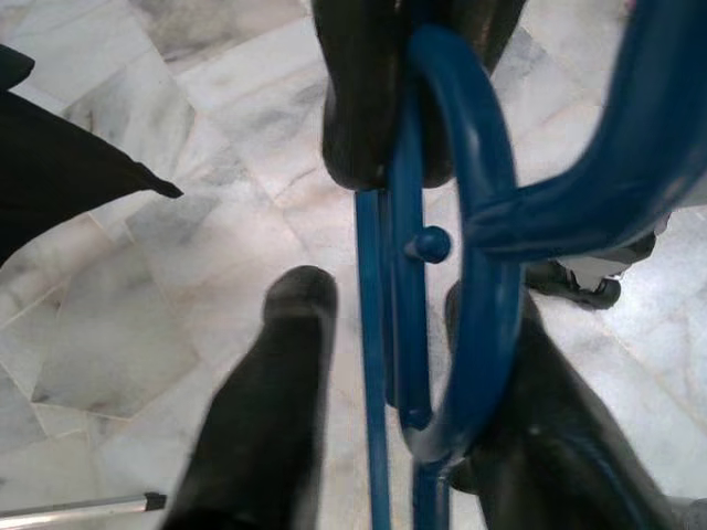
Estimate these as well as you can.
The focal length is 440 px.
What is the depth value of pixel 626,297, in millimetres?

Around 710 millimetres.

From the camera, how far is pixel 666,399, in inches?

Its depth is about 26.5 inches.

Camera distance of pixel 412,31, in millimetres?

I'd estimate 60 millimetres.

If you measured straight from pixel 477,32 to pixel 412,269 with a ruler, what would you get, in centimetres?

Roughly 3.9 centimetres in a straight line.

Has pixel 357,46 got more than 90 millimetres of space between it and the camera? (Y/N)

N

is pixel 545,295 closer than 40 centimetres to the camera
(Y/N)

N

